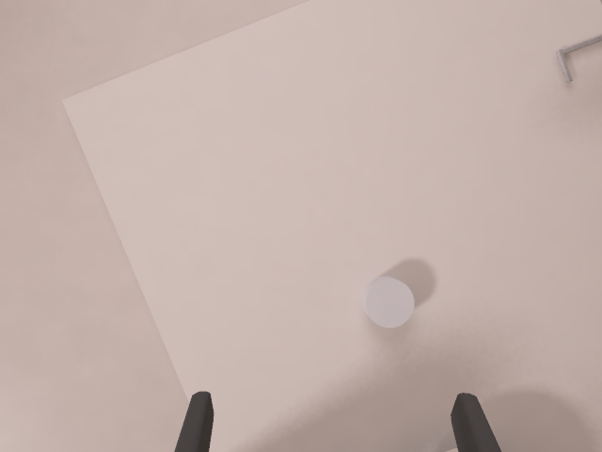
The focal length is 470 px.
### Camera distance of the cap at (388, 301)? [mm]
254

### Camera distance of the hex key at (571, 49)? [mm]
262

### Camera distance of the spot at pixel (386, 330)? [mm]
266

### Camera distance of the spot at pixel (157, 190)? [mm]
262

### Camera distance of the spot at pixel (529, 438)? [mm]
270

